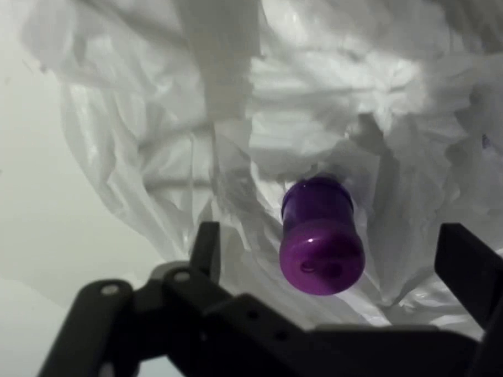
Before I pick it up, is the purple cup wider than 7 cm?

no

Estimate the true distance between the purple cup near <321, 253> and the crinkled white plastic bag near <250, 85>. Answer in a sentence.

As the crow flies, the purple cup near <321, 253> to the crinkled white plastic bag near <250, 85> is 9.6 cm.

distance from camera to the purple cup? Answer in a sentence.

The estimated depth of the purple cup from the camera is 20.6 cm.

